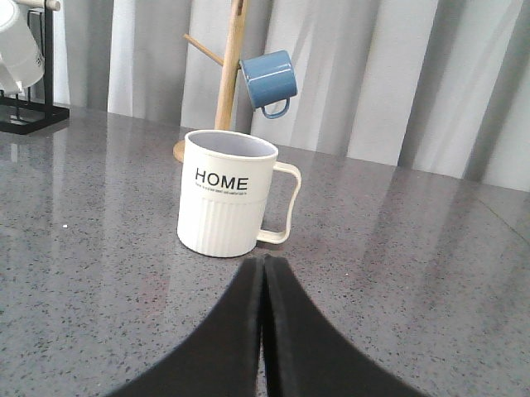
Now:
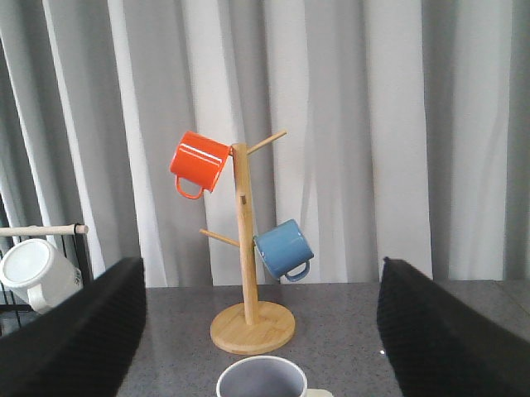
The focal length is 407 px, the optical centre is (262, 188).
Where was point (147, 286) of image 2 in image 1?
[110, 111]
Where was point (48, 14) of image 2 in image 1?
out of view
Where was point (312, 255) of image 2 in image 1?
[295, 93]
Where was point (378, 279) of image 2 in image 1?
[346, 154]
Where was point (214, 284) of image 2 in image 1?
[182, 124]
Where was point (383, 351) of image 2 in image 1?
[341, 196]
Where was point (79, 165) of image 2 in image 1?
out of view
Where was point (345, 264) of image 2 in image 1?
[319, 132]
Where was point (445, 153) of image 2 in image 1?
[449, 36]
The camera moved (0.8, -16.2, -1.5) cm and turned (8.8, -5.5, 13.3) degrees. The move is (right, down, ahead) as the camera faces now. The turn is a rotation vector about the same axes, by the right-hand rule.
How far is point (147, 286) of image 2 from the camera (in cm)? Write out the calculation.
Same point in image 1: (110, 111)
Lens distortion: small
Without the rotation = (110, 111) rotated by (-8.8, 5.5, -13.3) degrees = (148, 206)
Shift in y = 206 - 286 = -80 px
Pixels from centre = 206 - 188 = 18 px
Depth = (focal length * move down - pixels from centre * move ahead) / shift = (407 * (-16.2) - 18 * (-1.5)) / (-80) = (-6593.4 - (-27)) / (-80) = -6566.4 / (-80) = 82.1 cm
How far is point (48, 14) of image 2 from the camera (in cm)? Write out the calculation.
Same point in image 1: out of view, so can't triangulate
Depth by eye: about 70.0 cm
